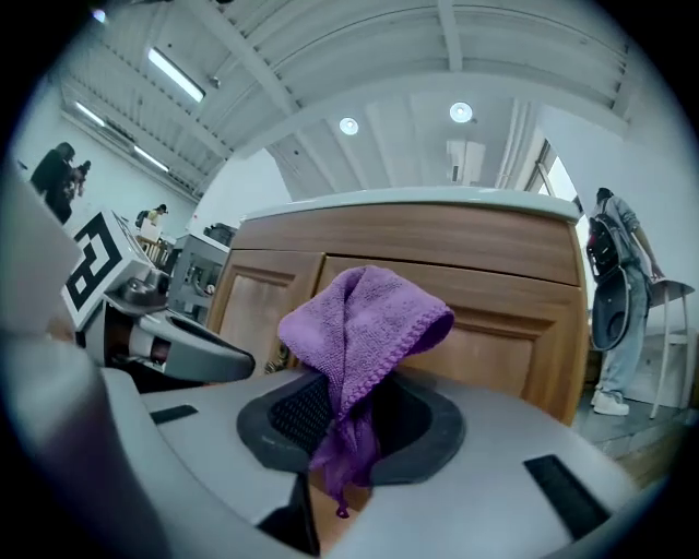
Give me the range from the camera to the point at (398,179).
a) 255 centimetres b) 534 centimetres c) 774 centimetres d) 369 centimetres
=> b)
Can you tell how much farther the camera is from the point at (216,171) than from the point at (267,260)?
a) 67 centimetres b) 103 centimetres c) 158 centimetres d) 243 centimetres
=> d)
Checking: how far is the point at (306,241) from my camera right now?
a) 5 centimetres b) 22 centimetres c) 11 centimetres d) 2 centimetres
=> b)
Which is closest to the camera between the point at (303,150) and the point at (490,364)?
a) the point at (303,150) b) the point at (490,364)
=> b)
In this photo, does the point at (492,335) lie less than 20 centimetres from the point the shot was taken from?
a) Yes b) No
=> a)
